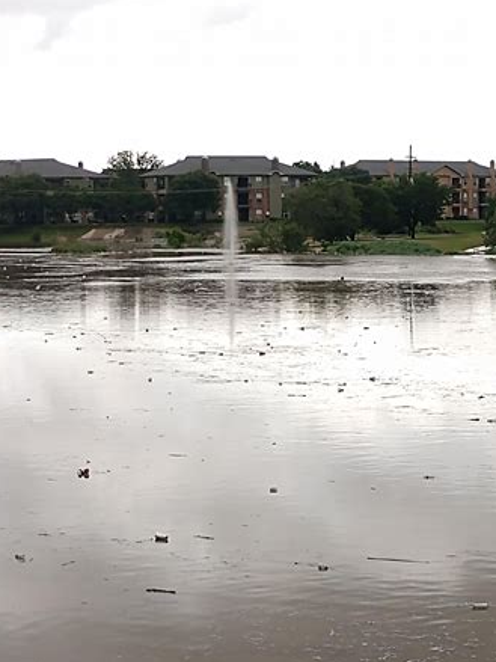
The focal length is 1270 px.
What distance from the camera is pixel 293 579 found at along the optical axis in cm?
1007

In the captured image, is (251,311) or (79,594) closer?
(79,594)

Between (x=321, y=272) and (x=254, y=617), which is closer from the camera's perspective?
(x=254, y=617)

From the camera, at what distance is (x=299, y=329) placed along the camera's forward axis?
99.7 feet

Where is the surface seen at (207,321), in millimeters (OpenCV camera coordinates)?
(-1039, -231, 32592)

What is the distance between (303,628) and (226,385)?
11.7 meters

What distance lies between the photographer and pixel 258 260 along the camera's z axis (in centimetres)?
7989

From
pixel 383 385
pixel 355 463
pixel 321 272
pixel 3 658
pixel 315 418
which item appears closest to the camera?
pixel 3 658

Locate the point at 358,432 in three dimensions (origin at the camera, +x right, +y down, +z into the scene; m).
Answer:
(1.41, 1.29, 16.26)

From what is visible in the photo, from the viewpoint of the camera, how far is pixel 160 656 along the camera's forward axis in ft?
28.0

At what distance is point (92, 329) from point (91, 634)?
73.8ft

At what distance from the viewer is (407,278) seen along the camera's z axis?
5499cm

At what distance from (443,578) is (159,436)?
6715mm

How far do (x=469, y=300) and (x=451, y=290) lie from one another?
5.63 meters

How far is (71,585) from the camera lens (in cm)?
1000

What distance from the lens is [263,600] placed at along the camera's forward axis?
31.5 ft

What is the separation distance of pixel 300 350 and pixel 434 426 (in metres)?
9.20

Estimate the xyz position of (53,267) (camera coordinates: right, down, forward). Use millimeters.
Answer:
(-11028, -3589, 72573)

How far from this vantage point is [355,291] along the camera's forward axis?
4500cm

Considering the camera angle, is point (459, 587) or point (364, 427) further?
point (364, 427)

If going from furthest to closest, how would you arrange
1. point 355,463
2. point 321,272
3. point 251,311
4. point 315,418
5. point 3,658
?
point 321,272 > point 251,311 > point 315,418 > point 355,463 > point 3,658

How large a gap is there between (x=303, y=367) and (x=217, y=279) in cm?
3153

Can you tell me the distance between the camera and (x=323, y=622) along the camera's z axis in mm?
9103
